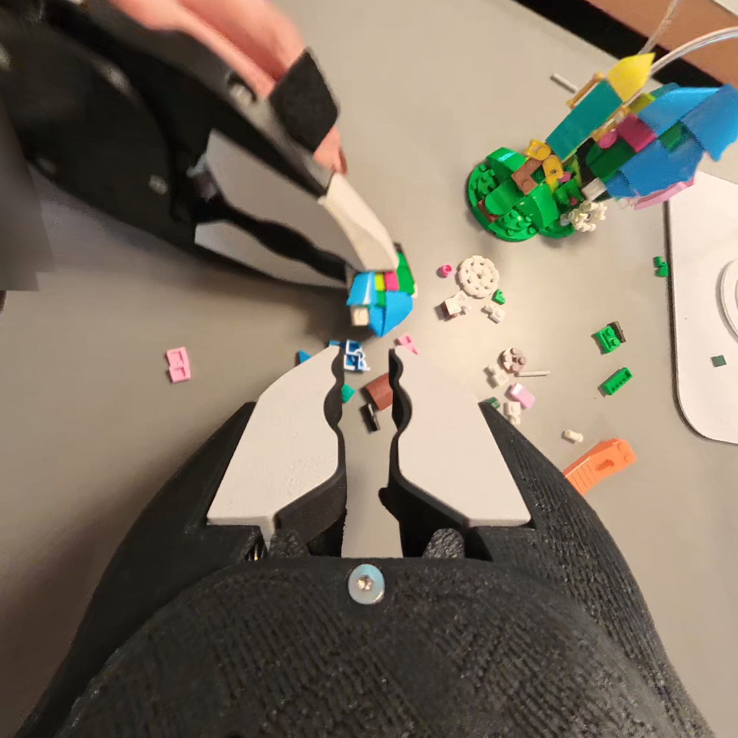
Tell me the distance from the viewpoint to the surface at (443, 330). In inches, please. 7.7 in.
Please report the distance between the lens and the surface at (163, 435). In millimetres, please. 155 mm.
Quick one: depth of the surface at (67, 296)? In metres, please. 0.156 m.
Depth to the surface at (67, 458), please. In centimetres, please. 14.5 cm.
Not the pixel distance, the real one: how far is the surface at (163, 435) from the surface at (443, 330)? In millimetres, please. 166 mm.
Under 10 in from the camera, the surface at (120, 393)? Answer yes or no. Yes.
